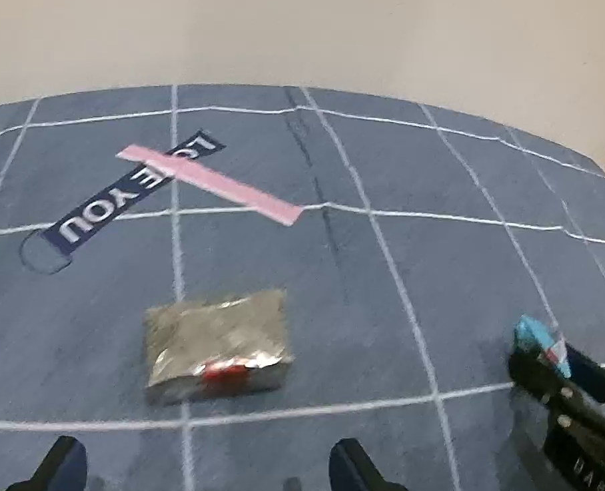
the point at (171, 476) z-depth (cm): 14.0
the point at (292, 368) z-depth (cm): 18.5
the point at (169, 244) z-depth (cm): 21.8
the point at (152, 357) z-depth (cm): 14.8
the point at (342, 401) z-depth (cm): 18.0
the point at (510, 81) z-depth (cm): 40.7
